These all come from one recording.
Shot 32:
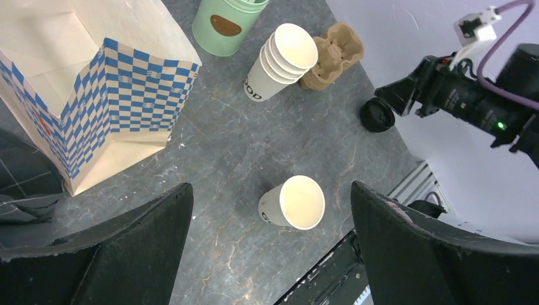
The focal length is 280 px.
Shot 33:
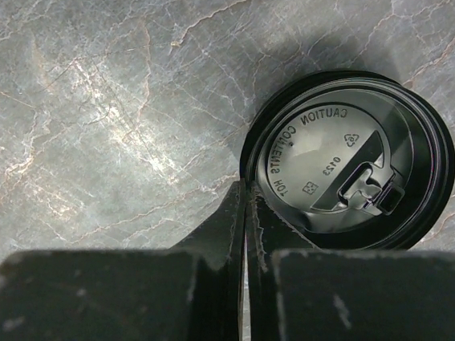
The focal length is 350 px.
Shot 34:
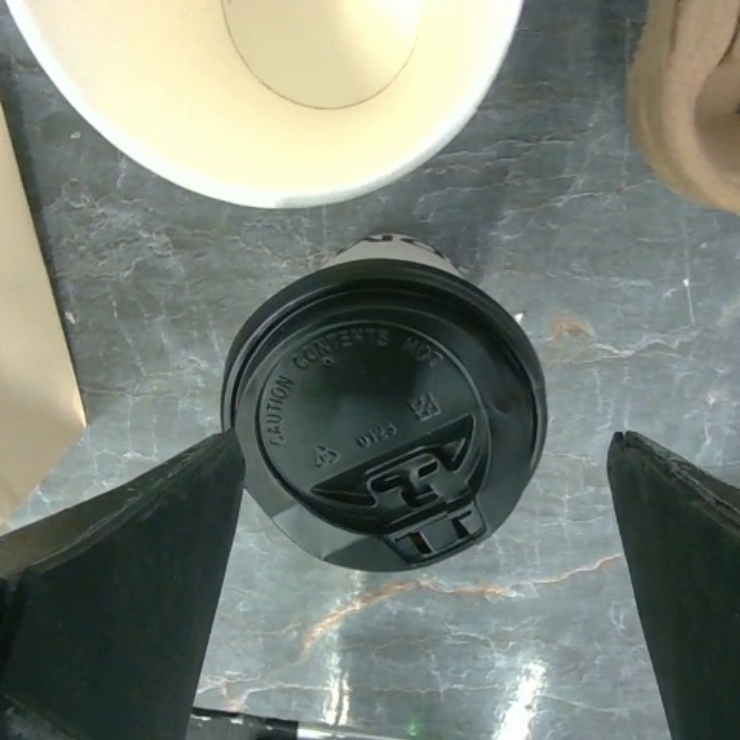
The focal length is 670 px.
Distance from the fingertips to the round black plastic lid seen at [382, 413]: 2.4 cm.
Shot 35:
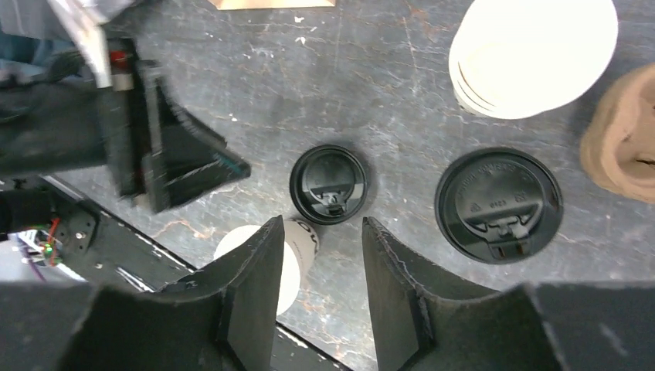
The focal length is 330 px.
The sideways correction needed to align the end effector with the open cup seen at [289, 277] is 3.1 cm left.
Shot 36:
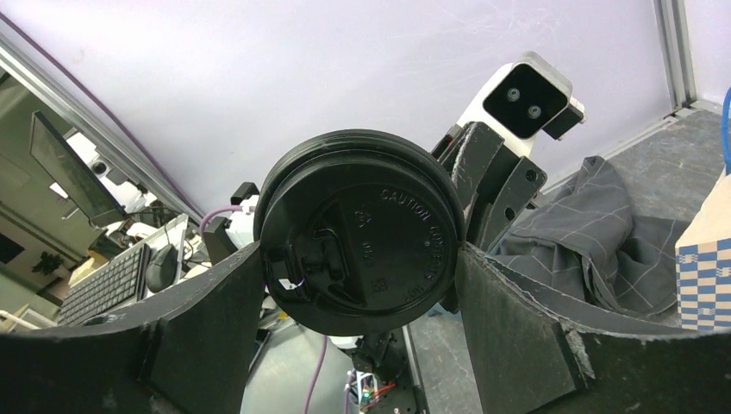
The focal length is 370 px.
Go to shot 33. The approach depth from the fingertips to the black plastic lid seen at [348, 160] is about 1.6 cm.
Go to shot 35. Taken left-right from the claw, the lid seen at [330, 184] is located 0.7 cm right.
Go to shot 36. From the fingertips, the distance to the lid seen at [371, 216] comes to 1.7 cm.
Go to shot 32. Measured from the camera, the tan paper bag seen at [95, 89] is 23.7 cm away.
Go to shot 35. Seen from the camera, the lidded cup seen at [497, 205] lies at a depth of 24.2 cm.
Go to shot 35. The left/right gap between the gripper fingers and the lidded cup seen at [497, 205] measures 12.7 cm right.
